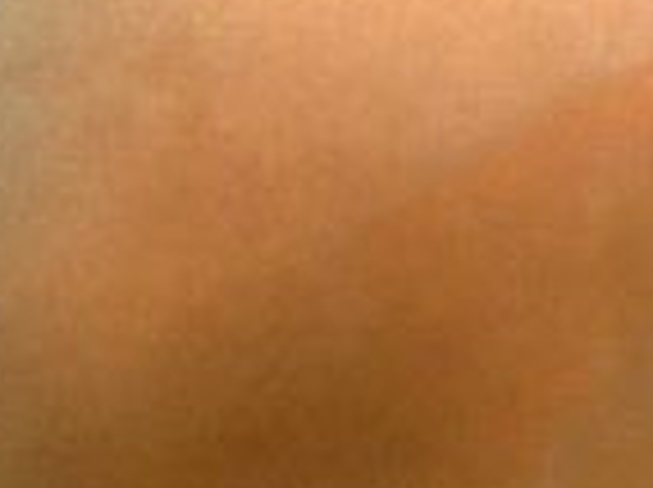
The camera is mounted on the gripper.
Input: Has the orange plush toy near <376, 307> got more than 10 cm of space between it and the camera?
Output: no
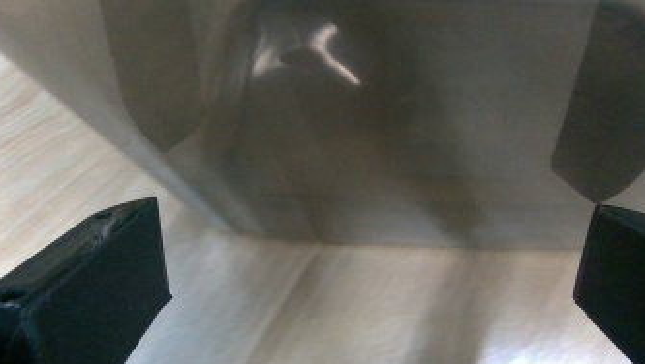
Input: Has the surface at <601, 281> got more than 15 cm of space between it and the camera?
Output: no
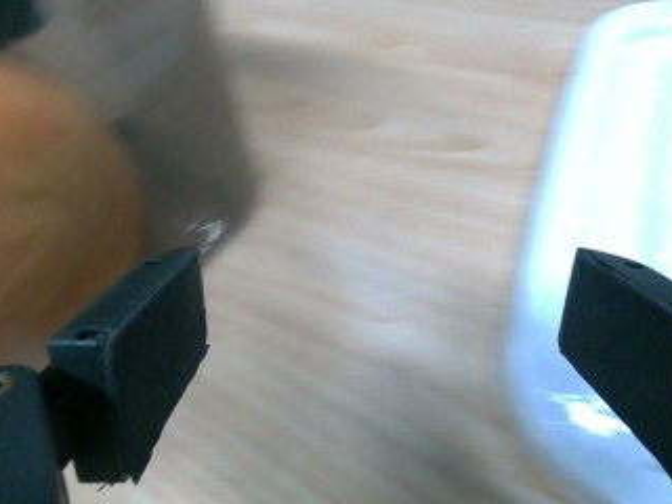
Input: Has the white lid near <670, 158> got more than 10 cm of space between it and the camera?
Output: yes
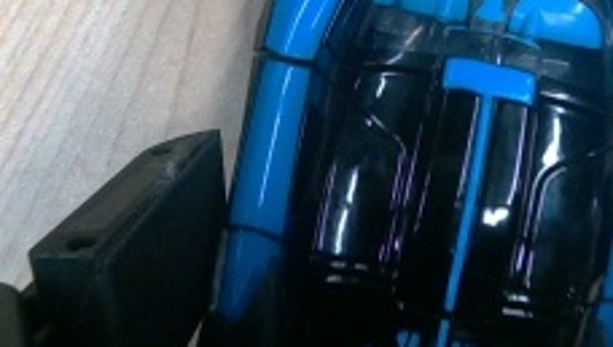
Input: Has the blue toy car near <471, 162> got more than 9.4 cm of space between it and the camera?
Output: no
